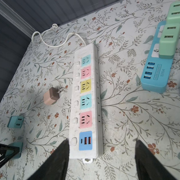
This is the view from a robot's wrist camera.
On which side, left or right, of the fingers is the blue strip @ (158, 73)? For the blue strip @ (158, 73), it's right.
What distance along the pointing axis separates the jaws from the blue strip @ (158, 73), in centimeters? Something like 13.0 centimeters.
